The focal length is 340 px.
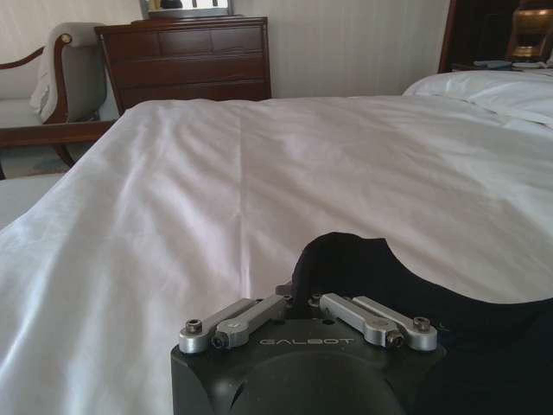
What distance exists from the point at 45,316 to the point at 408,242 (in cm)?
39.1

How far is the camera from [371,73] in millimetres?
2995

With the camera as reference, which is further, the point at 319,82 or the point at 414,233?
the point at 319,82

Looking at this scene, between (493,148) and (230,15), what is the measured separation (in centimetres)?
256.9

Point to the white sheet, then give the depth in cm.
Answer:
(260, 173), 58.4 cm

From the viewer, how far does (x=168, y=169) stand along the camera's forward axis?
62.5cm

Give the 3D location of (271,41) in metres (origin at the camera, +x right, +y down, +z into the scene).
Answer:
(-0.051, -1.404, 2.796)

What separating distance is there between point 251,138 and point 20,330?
0.552m

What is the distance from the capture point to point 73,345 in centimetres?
29.4

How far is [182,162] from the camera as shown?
2.099 feet

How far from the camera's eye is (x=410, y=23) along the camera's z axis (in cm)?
283.4

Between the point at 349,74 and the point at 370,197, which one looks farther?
the point at 349,74

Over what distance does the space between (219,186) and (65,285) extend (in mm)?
253

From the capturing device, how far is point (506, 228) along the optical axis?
0.426 meters

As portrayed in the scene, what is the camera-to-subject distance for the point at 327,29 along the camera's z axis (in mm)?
2793

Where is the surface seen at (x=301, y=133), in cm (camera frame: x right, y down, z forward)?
(5.5, -17.8, 77.4)

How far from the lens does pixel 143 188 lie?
1.867 feet

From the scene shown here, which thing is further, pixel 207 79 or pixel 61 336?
pixel 207 79
